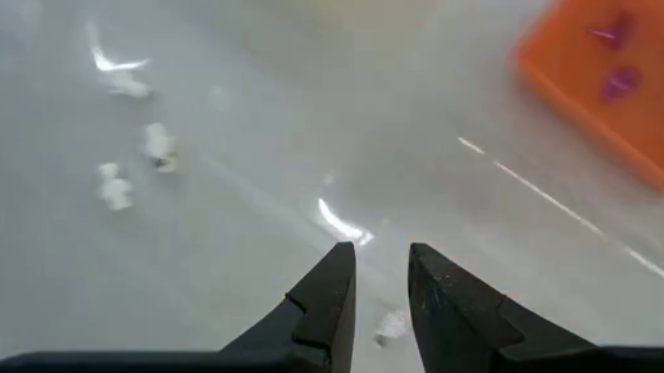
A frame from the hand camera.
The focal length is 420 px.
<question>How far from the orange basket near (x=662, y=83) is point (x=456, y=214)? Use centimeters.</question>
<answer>14.7 centimeters</answer>
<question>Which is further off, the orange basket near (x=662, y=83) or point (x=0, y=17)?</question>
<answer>Point (x=0, y=17)</answer>
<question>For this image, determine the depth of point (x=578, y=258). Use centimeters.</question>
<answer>26.2 centimeters</answer>
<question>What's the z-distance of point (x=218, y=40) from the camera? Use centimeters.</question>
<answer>29.4 centimeters</answer>
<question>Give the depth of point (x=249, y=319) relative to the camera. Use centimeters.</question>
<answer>30.2 centimeters</answer>
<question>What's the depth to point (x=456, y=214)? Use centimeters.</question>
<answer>27.3 centimeters</answer>
